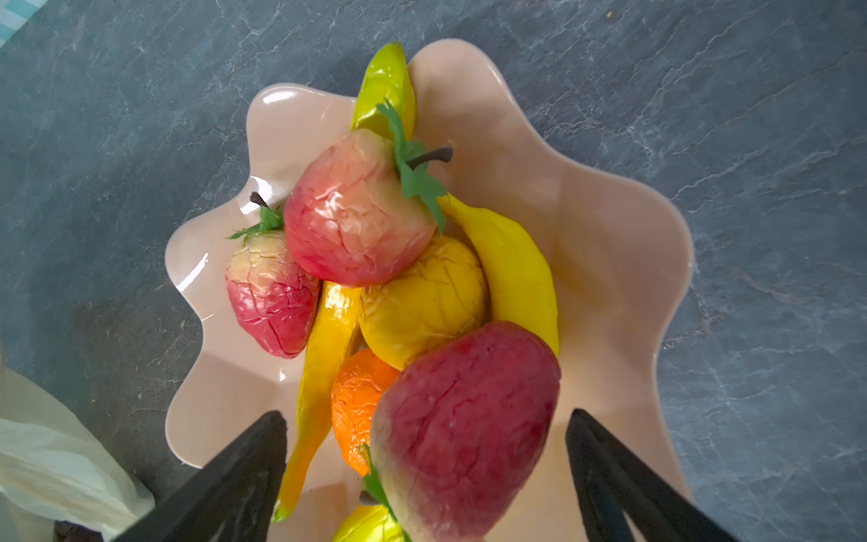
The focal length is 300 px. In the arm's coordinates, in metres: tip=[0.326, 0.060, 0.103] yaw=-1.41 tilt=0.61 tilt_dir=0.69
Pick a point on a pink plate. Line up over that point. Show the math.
Pink plate: pixel (609, 232)
Going straight down, the gripper lands at: (428, 436)
Offset right in the picture ≈ 0.059 m
Offset up in the picture ≈ 0.062 m
Picture right, in the arm's axes = (cos(yaw), sin(yaw)) = (cos(-1.41), sin(-1.41)) = (0.160, -0.987)
Picture up, in the arm's axes = (-sin(yaw), cos(yaw)) = (0.987, 0.160)
Move = offset right × picture right + offset up × picture up = 0.059 × (0.160, -0.987) + 0.062 × (0.987, 0.160) = (0.071, -0.048) m
New position = tip + move = (0.326, 0.060) + (0.071, -0.048) = (0.397, 0.012) m
Distance to move = √(0.071² + (-0.048)²) = 0.086 m
Lined up before the move (within 0.02 m)? 0.086 ≥ 0.02, so no
